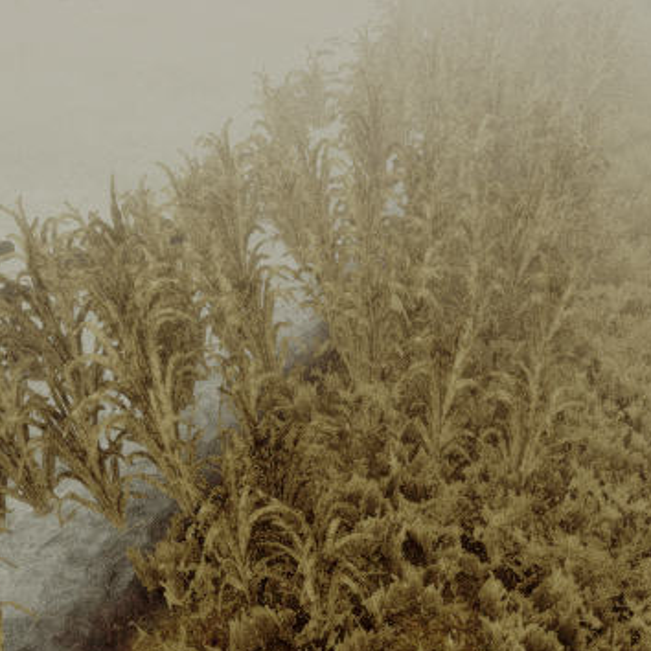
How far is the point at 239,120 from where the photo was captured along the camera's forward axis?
1364cm

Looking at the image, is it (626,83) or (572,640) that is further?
(626,83)

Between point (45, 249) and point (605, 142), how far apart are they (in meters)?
9.19

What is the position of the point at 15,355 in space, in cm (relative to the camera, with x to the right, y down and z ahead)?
(-319, 30, 640)

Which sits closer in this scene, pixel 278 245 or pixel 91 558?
pixel 91 558

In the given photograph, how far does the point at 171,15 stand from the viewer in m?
21.9

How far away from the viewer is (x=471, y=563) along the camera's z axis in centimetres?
436

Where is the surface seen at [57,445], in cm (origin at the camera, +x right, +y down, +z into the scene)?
(-183, 83, 426)

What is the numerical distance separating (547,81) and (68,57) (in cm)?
1382

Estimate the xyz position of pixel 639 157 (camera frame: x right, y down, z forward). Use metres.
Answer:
(5.21, -2.79, 9.29)

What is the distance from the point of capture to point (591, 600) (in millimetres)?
3952

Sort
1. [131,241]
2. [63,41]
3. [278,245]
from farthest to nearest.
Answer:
[63,41] > [278,245] > [131,241]

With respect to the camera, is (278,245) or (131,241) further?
(278,245)

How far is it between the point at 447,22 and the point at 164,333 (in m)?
11.7

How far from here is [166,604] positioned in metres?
4.47

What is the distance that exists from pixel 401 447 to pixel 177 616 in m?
2.15

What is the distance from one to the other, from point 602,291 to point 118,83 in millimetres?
14240

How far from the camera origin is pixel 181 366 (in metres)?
5.72

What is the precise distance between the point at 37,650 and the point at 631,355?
18.6 feet

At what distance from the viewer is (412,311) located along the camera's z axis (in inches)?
237

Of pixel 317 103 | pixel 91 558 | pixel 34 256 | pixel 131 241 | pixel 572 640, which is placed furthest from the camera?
pixel 317 103

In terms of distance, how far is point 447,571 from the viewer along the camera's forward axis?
14.0 ft

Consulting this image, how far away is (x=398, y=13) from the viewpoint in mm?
13105
